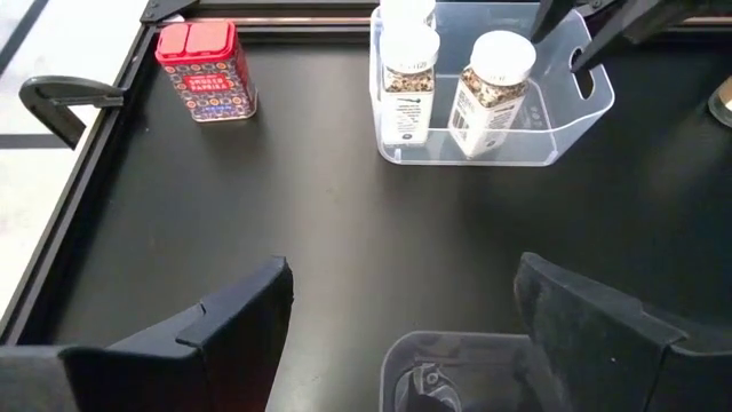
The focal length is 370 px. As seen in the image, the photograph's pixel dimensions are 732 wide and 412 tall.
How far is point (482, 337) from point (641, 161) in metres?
0.286

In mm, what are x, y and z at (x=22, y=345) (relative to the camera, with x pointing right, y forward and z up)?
(-256, 271, -100)

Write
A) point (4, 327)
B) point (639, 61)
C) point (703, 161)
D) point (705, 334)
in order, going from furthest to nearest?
point (639, 61) → point (703, 161) → point (4, 327) → point (705, 334)

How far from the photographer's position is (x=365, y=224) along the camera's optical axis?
1.085 ft

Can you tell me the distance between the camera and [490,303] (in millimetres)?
297

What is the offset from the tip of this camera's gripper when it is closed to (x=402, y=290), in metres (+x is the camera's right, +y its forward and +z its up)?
(0.017, 0.193, -0.047)

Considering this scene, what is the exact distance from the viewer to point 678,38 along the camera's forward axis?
43.7 centimetres

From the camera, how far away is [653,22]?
226 mm

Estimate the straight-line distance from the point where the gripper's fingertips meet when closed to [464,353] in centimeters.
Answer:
14.6

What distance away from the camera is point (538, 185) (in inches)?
13.74

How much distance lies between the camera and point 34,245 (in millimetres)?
303

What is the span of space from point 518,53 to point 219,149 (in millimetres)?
285

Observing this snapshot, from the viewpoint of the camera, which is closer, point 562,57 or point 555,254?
point 555,254

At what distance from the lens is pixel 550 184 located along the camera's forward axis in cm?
35.0

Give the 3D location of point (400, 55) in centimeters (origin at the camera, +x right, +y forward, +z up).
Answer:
(2.3, 27.5, 11.5)

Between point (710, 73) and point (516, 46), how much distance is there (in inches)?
12.47

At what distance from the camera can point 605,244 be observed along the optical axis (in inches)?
12.63

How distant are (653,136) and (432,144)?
0.241 metres

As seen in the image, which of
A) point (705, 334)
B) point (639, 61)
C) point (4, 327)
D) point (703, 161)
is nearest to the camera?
point (705, 334)

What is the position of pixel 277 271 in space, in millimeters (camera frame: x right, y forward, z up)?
(-23, 91, -15)

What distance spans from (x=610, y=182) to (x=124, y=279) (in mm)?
445

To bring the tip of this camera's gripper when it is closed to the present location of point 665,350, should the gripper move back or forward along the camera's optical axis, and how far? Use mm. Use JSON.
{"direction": "back", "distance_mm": 52}

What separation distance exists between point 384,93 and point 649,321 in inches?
10.28

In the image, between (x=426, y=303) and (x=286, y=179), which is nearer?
(x=426, y=303)

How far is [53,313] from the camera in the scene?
0.293 meters

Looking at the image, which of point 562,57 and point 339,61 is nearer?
point 562,57

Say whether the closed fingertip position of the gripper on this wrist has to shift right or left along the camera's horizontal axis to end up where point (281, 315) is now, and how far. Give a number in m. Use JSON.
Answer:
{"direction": "left", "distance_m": 0.032}
